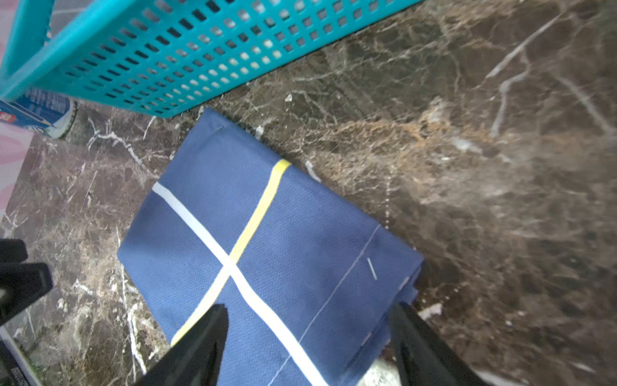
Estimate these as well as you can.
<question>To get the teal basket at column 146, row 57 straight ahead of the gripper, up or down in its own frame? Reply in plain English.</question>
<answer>You'd move up.</answer>
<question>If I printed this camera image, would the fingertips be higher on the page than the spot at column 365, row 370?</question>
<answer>Yes.</answer>
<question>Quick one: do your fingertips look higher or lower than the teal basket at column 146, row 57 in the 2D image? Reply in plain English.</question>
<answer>The fingertips are lower in the 2D image.</answer>
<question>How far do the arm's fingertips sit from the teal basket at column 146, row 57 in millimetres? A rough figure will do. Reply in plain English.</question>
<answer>Approximately 188 mm.</answer>
